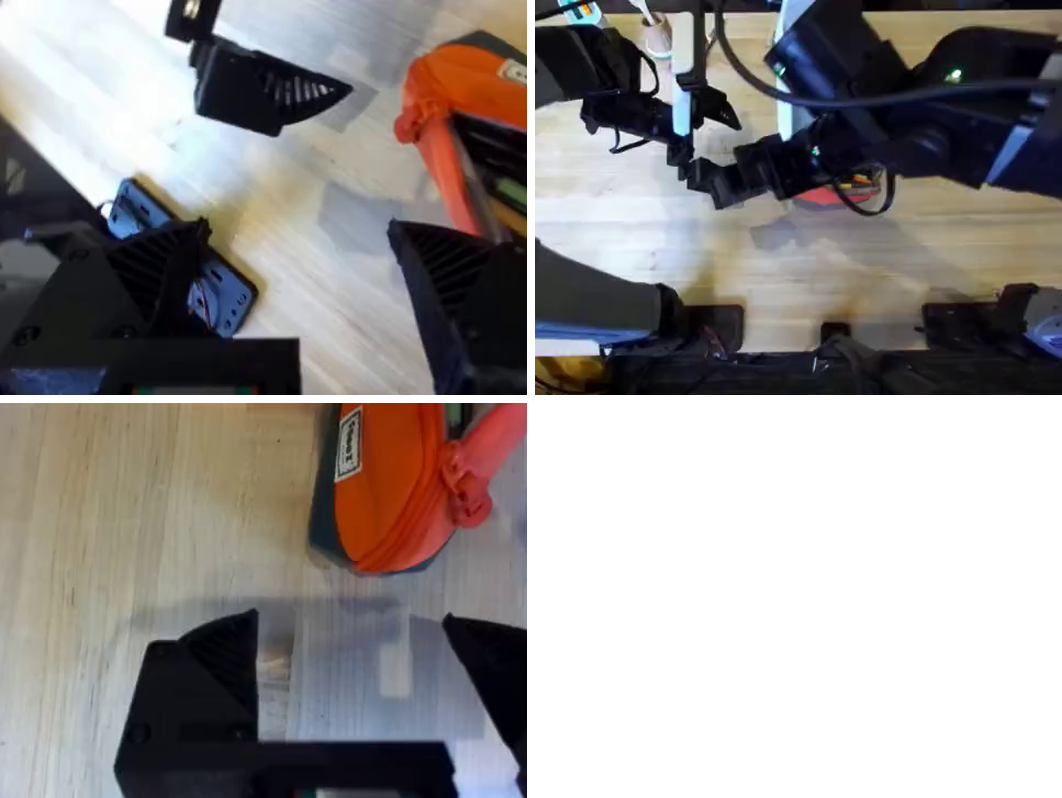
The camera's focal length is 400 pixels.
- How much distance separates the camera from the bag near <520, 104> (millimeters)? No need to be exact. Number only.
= 192
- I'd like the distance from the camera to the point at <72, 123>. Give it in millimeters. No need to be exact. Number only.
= 504
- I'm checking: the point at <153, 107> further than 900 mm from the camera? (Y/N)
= N
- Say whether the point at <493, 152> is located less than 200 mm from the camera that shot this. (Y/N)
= N
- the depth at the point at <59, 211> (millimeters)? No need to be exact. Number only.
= 551
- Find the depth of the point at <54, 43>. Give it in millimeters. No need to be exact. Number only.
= 495
